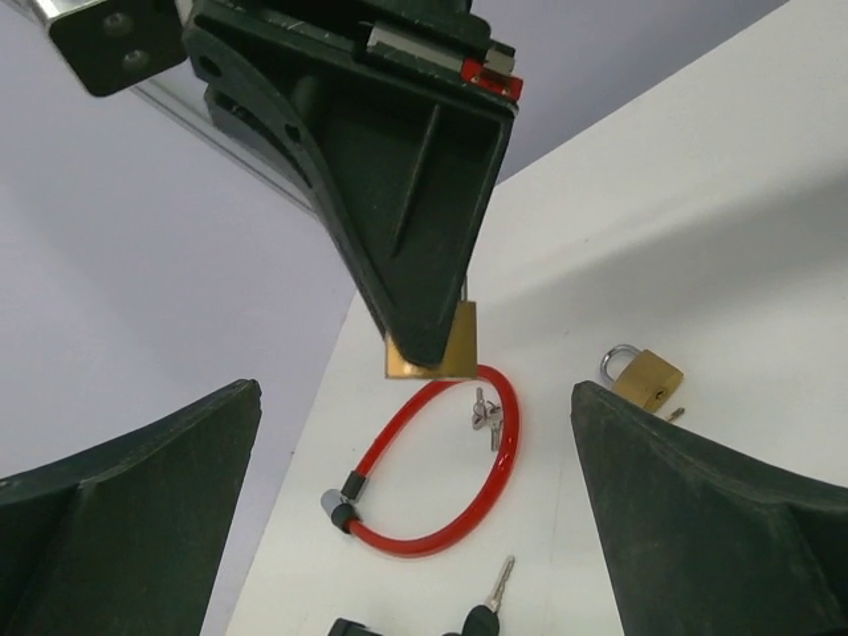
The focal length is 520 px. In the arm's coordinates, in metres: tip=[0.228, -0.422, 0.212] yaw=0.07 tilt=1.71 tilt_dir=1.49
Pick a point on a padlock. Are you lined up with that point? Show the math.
Padlock: pixel (649, 380)
Going straight down, the gripper lands at: (731, 598)
Gap right in the image ≈ 0.013 m (measured parallel to the ground, though from here the point appears left of the landing spot)
Gap up in the image ≈ 0.119 m
Image right, in the arm's axes = (cos(yaw), sin(yaw)) = (cos(0.07), sin(0.07)) = (0.998, 0.070)
Image up, in the arm's axes = (-sin(yaw), cos(yaw)) = (-0.070, 0.998)
Move = gap right * image right + gap up * image up = 0.013 * (0.998, 0.070) + 0.119 * (-0.070, 0.998) = (0.005, 0.120) m
New position = tip + move = (0.228, -0.422) + (0.005, 0.120) = (0.233, -0.302) m
Distance to move = sqrt(0.005^2 + 0.120^2) = 0.120 m
Lined up (within 0.02 m)? 0.120 >= 0.02, so no
